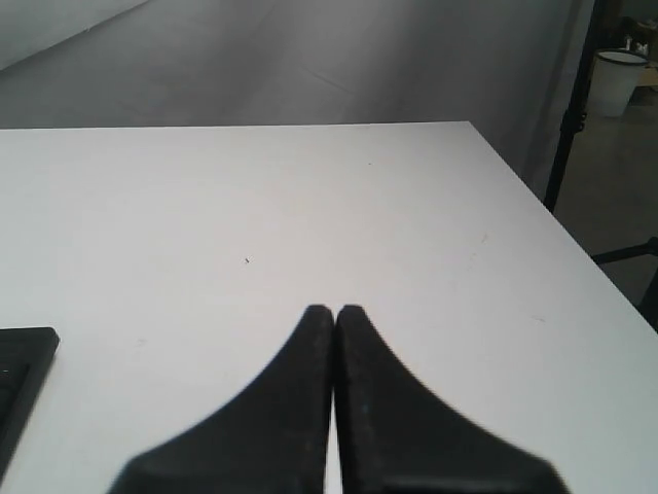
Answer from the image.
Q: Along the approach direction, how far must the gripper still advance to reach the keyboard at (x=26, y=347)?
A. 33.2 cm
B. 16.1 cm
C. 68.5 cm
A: B.
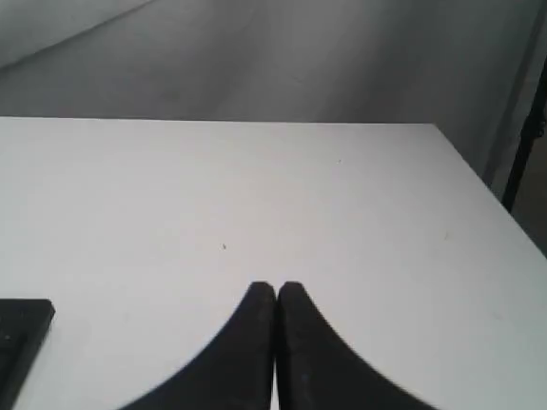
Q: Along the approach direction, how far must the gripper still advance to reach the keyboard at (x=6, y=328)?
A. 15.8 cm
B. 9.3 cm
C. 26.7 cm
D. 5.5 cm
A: A.
